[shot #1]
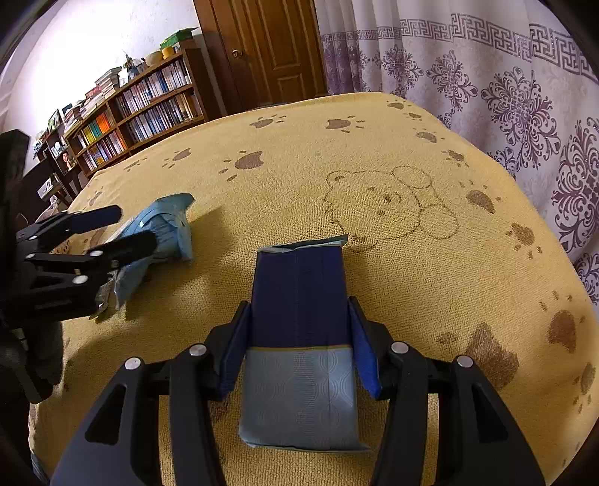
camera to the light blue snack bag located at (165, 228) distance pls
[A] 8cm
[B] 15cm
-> B
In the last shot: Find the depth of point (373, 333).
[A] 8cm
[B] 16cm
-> A
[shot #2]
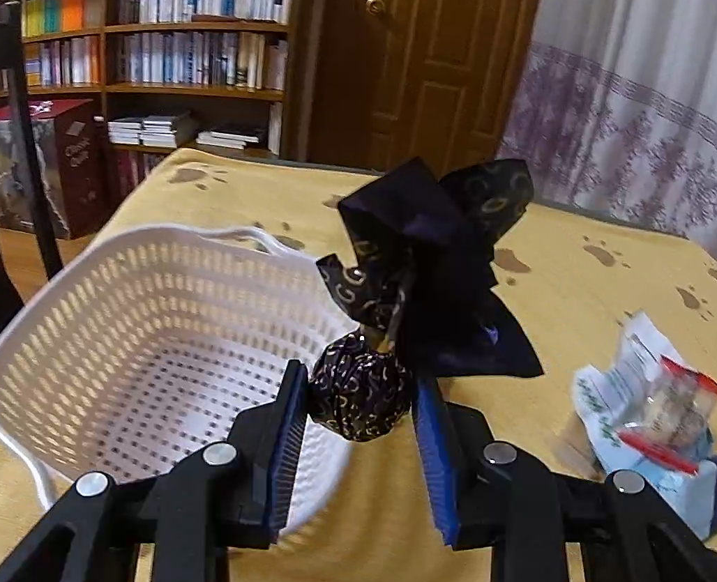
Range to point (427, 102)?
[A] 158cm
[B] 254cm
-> A
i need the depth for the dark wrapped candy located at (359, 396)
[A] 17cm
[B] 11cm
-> B
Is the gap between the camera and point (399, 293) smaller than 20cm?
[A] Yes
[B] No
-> A
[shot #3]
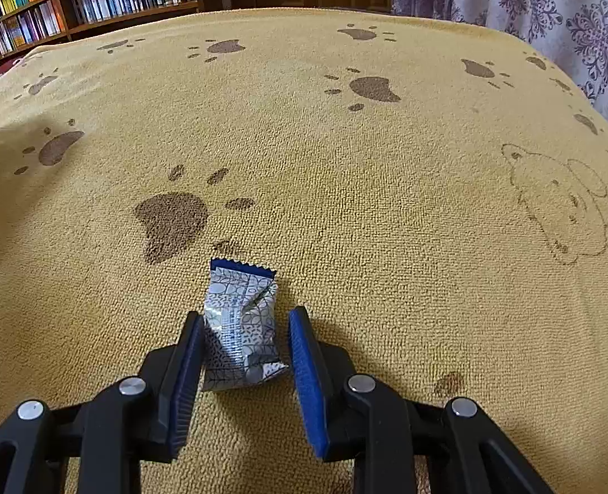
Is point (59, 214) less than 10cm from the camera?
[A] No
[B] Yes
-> A
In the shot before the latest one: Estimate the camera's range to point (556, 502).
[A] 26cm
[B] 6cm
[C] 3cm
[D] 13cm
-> B
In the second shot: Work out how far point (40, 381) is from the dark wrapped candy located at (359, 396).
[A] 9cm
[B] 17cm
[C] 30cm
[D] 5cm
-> B
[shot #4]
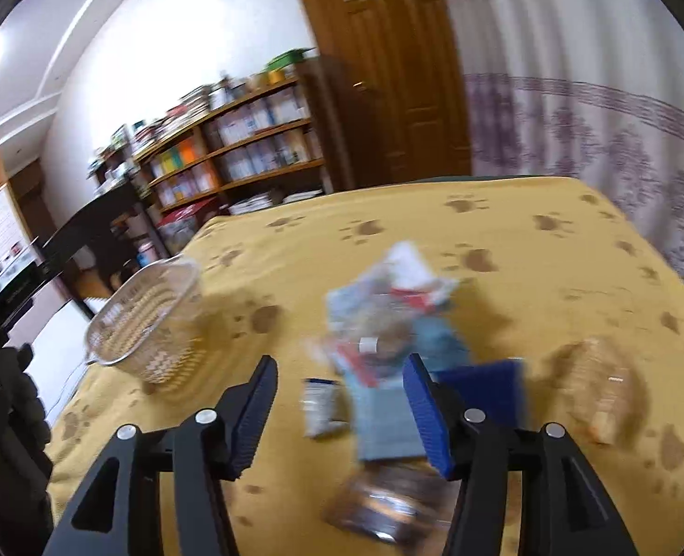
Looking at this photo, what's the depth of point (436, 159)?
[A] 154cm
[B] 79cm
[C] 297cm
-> A
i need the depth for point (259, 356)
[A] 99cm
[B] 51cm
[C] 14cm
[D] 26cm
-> D
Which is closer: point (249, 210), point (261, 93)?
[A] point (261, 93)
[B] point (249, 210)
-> A
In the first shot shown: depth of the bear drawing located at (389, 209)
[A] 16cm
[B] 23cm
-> A
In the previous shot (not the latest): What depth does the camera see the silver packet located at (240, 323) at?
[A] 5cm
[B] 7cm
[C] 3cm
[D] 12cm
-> D
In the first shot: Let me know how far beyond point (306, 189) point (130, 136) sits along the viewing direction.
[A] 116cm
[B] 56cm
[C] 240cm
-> A
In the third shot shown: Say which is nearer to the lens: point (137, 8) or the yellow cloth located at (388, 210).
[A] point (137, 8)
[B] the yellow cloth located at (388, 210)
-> B
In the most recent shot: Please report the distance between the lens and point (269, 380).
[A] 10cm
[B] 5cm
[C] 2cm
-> A
